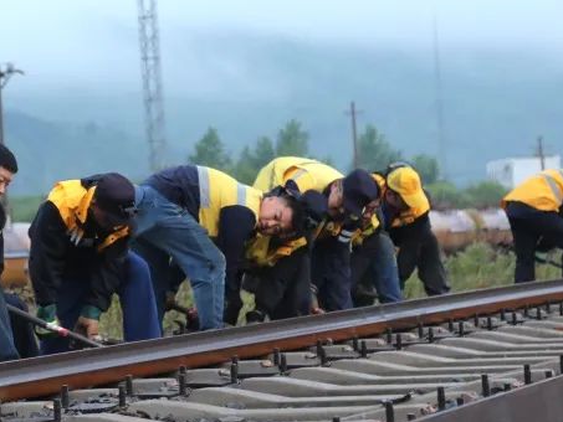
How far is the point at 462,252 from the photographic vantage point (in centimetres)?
3510

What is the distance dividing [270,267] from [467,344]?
301 cm

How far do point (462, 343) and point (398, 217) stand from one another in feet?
20.5

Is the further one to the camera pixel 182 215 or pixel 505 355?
pixel 182 215

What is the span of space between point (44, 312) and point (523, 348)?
8.93 feet

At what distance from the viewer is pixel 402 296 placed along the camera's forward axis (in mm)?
14376

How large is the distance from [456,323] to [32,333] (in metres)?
2.65

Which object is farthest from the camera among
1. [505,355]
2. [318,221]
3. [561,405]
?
[318,221]

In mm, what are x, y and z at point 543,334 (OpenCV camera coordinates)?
(1493, 706, 9131)

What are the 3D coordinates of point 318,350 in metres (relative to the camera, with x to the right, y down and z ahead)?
(0.18, 0.68, 7.63)

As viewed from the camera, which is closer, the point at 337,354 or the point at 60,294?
the point at 337,354

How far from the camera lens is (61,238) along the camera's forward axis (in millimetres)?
8762

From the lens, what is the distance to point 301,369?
23.0ft

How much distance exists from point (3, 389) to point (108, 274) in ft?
10.8

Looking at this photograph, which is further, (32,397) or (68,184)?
(68,184)

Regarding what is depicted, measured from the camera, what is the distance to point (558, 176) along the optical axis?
16.0m

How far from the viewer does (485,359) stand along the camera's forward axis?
7.53 meters

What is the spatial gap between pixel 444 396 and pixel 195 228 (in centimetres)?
430

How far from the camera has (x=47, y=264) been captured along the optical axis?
8.73 m

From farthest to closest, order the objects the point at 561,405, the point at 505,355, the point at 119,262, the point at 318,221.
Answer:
1. the point at 318,221
2. the point at 119,262
3. the point at 505,355
4. the point at 561,405

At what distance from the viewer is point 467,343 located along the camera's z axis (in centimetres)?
834

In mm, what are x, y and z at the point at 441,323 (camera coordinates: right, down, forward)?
(961, 676, 9565)

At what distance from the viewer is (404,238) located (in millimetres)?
15022
